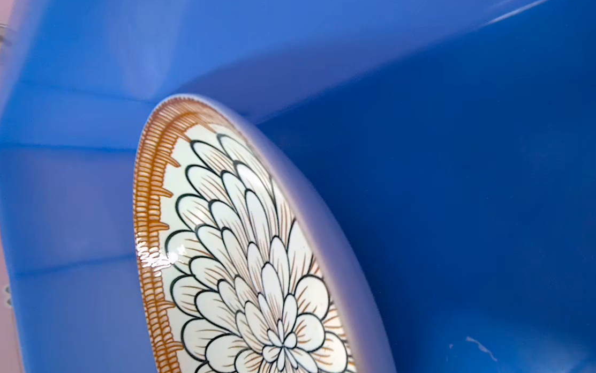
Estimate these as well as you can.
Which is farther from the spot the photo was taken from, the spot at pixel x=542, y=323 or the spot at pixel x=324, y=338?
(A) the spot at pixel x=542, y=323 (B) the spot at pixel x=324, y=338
B
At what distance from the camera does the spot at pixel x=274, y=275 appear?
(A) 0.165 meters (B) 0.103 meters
A
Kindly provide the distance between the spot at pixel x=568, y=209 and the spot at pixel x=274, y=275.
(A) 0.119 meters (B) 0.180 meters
A
